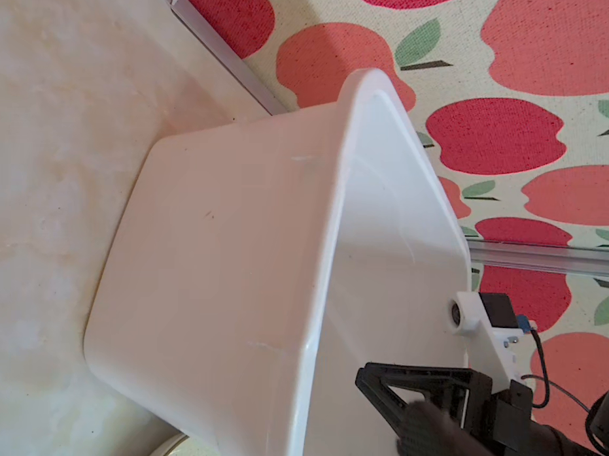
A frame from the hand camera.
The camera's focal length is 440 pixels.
depth at the spot at [52, 19]: 249 millimetres
camera range to the spot at [6, 3]: 221 millimetres
closer one (the spot at [473, 390], the spot at [252, 447]): the spot at [252, 447]
the spot at [324, 266]-the spot at [565, 31] closer to camera: the spot at [324, 266]
